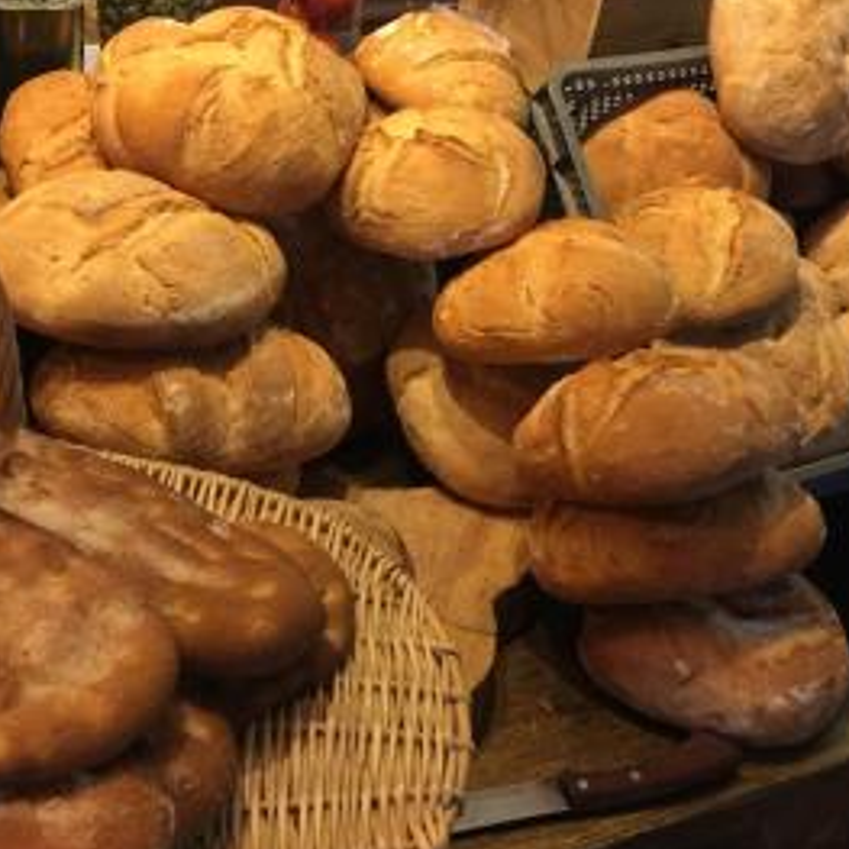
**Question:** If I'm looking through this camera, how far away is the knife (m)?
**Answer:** 1.61 metres

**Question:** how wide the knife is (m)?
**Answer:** 0.03 metres

